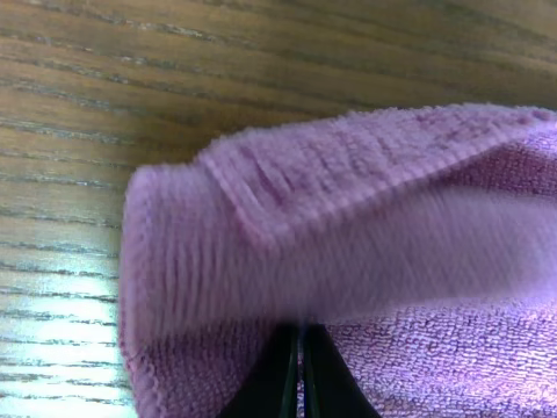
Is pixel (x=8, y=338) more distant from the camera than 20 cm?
No.

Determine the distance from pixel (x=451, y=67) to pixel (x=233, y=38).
Approximately 5.4 cm.

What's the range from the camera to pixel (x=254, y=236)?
Approximately 8.1 cm.

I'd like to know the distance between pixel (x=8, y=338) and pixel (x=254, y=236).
Approximately 6.2 cm.

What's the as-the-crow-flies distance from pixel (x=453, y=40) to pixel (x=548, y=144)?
Approximately 3.8 cm.

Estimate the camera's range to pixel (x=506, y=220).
Approximately 9.6 cm.

